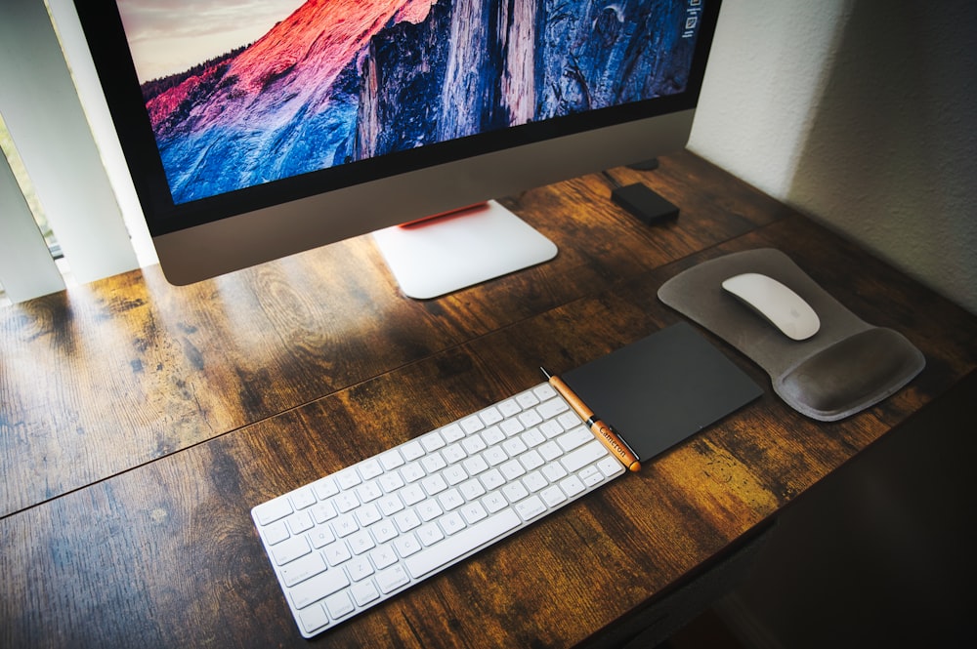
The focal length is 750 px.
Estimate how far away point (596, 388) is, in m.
0.652
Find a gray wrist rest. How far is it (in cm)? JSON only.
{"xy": [791, 363], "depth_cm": 68.2}
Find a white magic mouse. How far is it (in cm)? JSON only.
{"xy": [775, 304], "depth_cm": 72.1}
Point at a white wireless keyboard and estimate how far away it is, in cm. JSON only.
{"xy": [427, 506], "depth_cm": 55.9}
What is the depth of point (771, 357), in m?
0.688
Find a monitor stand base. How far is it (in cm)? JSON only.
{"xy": [461, 250], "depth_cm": 79.8}
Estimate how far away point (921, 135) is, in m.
0.764
